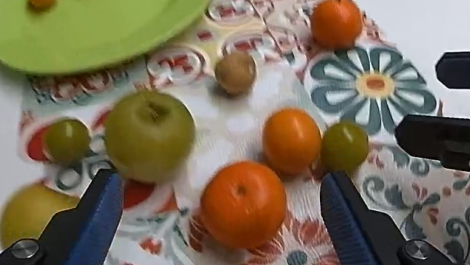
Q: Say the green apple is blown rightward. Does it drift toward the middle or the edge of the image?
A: The middle.
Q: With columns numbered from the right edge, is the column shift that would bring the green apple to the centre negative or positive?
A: Negative.
